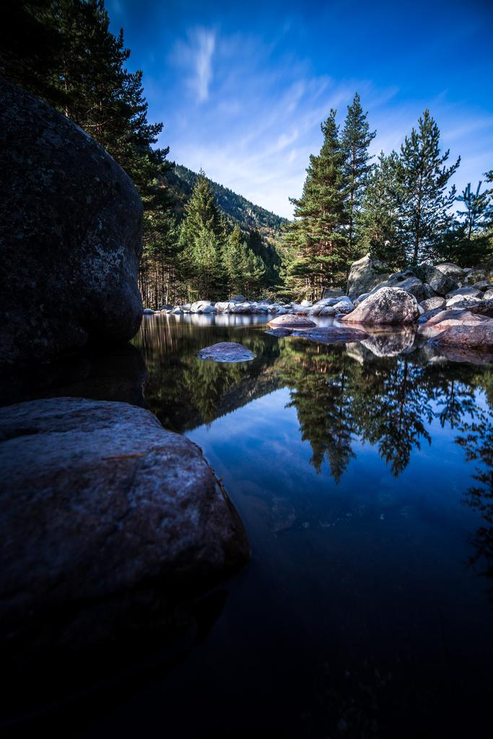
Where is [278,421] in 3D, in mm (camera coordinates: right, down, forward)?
(325, 523, 2793)

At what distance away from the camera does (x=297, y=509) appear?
1.59 meters

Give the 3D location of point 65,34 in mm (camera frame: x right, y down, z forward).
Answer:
(-6807, -12597, 10492)

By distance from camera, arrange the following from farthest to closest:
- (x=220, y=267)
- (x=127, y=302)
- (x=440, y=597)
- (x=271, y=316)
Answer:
1. (x=220, y=267)
2. (x=271, y=316)
3. (x=127, y=302)
4. (x=440, y=597)

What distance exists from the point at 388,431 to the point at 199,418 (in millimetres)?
1797

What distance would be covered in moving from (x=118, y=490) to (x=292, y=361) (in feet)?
15.3

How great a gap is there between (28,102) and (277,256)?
2814 inches

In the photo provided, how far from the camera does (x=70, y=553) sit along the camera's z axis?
2.91 feet

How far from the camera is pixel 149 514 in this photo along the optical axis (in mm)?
1085

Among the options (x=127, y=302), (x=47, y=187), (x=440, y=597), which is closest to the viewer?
(x=440, y=597)

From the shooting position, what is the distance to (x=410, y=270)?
62.7ft

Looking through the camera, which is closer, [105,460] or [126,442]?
[105,460]

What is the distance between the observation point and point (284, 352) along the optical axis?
21.6 ft

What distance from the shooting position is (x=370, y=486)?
5.87ft

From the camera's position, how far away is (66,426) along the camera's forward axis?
1.71 meters

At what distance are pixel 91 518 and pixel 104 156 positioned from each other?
21.0 ft

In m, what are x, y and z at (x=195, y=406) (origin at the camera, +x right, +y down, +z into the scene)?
(-0.57, 0.42, 3.17)

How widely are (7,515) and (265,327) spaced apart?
12.6m

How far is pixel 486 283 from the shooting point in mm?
17641

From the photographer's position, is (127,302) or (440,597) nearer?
(440,597)

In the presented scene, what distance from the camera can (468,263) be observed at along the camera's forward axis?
70.5ft

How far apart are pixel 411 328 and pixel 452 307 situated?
4.66 meters

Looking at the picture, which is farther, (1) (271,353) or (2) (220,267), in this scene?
(2) (220,267)
